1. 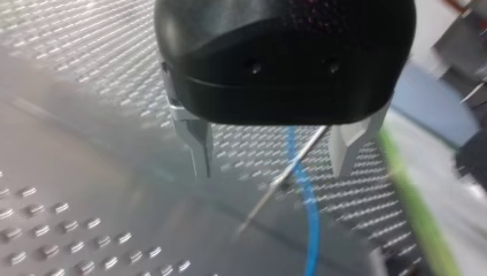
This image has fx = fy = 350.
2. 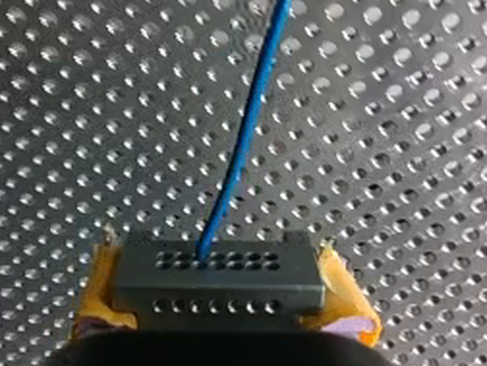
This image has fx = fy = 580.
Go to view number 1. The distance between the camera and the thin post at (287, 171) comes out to 349 millimeters.
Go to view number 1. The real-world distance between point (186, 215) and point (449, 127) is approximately 1040 millimeters.
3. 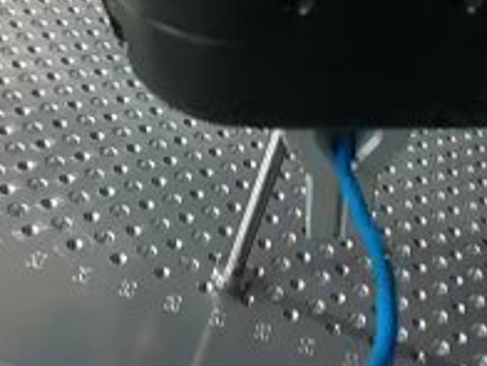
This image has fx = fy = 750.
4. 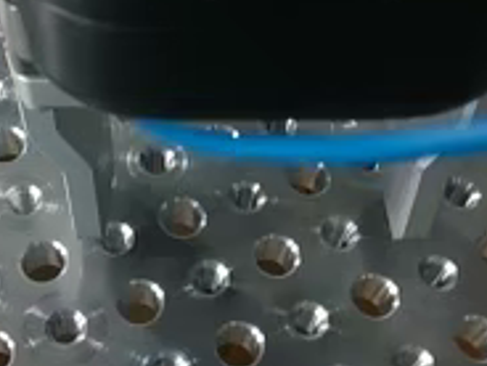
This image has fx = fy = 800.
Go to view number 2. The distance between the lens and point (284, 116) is 342 millimeters.
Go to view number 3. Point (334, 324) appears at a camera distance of 335 millimeters.
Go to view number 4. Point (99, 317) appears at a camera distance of 150 millimeters.
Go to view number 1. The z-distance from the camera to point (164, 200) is 255 millimeters.
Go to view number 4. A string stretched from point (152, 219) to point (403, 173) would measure 50 millimeters.
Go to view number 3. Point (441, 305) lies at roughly 362 millimeters from the camera.
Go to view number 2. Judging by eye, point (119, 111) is 349 millimeters from the camera.
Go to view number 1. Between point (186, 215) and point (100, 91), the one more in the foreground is point (186, 215).
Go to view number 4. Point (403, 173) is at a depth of 158 millimeters.
